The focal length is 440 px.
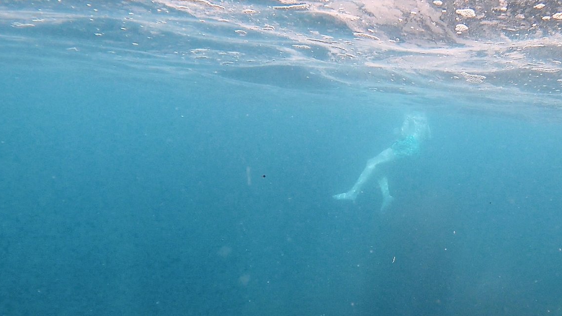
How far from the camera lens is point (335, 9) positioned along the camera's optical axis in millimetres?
11171

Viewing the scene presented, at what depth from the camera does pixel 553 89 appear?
56.3ft

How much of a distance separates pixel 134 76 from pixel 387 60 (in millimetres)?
18807

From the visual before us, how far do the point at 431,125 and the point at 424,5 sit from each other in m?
34.2

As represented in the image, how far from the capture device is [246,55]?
779 inches

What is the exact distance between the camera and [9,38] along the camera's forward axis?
22875 millimetres

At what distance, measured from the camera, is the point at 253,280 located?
56.4 ft

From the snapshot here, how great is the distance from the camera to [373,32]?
12.7m

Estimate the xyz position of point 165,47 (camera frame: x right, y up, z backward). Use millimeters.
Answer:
(-3912, 4143, -20146)

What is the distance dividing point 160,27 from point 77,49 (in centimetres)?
871

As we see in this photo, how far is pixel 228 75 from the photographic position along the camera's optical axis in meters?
26.3

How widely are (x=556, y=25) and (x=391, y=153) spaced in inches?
448

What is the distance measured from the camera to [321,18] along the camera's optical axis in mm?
12267

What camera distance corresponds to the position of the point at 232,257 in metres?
20.5

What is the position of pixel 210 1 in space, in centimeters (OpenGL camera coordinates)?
(-136, 374, -1243)

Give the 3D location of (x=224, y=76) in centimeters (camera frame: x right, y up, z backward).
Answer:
(-242, 426, -2712)
